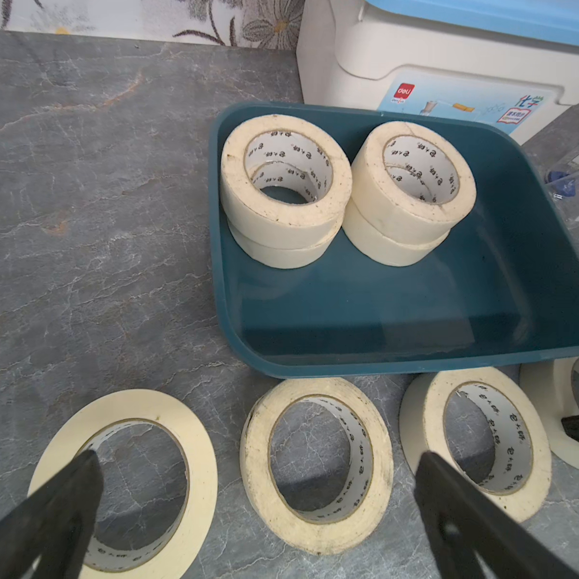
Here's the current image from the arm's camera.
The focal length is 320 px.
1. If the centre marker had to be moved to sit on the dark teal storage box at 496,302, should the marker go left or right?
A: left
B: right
B
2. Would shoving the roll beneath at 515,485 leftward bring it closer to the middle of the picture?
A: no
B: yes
B
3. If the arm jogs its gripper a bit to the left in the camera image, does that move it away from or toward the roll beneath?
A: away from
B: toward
A
